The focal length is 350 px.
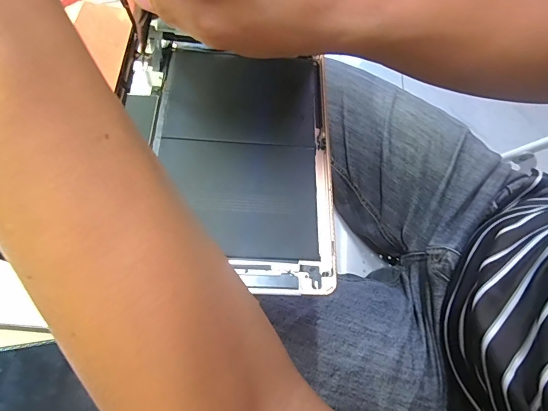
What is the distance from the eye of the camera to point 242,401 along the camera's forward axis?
0.13 metres

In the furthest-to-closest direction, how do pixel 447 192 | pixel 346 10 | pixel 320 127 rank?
1. pixel 447 192
2. pixel 320 127
3. pixel 346 10

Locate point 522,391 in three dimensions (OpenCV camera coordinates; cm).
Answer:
(17.0, 12.7, 24.3)

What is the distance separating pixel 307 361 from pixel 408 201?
257 mm

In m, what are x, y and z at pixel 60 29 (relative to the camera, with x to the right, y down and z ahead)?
(-0.063, -0.052, 0.104)

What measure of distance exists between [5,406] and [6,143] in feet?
0.57

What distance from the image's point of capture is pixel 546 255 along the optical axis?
0.29m

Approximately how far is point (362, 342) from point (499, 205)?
0.779 ft

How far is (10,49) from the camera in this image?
0.09 m

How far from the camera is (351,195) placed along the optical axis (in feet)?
1.83

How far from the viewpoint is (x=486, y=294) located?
304mm

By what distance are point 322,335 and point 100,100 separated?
1.033ft

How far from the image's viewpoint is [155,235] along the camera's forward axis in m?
0.12

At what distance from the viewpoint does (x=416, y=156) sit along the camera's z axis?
488 mm

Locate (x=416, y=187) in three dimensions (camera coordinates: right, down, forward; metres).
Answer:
(0.192, -0.024, 0.481)

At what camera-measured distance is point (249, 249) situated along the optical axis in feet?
0.82

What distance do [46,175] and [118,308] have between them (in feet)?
0.15

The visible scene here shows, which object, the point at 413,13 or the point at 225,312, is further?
the point at 413,13

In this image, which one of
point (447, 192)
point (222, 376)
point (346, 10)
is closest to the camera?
point (222, 376)

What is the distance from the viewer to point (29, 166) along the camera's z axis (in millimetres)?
99

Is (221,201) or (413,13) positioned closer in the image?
(413,13)

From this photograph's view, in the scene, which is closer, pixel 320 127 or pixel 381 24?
pixel 381 24

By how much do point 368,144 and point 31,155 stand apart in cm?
47.3
